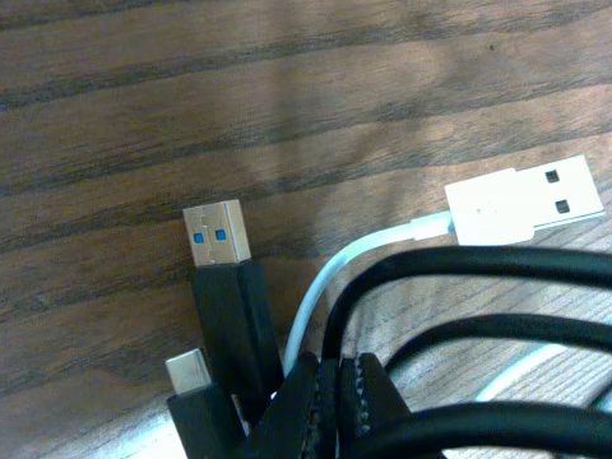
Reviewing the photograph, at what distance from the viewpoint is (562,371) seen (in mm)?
137

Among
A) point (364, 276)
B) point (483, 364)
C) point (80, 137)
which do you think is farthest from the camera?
point (483, 364)

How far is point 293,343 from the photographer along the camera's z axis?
98 mm

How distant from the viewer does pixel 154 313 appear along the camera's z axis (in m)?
0.090

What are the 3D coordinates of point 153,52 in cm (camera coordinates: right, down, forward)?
(-2.9, -3.4, 8.1)

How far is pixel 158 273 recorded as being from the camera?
0.089 m

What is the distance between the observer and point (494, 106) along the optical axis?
108 mm

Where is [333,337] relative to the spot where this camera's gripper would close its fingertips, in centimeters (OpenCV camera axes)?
(0.0, -0.8, 0.4)

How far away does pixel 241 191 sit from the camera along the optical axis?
9.1 centimetres

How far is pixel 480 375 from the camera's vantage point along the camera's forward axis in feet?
0.406

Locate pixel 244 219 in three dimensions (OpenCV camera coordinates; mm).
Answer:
(-13, -2, 93)

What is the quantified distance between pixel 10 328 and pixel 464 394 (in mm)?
117

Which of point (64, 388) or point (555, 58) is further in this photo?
point (555, 58)

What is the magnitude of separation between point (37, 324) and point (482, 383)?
11.8cm

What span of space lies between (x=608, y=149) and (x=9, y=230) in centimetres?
16.1

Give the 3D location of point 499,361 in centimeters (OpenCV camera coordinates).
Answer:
(6.1, 4.2, 12.6)

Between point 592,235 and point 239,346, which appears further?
point 592,235

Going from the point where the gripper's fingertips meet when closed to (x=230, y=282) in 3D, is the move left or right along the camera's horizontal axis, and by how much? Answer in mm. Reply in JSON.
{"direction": "left", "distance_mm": 22}

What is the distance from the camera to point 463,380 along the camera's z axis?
0.122 meters

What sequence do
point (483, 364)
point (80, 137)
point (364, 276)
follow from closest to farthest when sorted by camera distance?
point (80, 137), point (364, 276), point (483, 364)

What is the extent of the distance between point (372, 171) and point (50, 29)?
0.227ft

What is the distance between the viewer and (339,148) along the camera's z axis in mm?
97

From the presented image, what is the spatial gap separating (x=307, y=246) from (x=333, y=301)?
16 millimetres

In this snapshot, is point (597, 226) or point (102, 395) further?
point (597, 226)

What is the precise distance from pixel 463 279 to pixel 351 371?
1.80 inches

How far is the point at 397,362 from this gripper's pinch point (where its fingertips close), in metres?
0.023

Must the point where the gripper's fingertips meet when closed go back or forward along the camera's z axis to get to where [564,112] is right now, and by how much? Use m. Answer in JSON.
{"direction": "forward", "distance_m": 0.022}
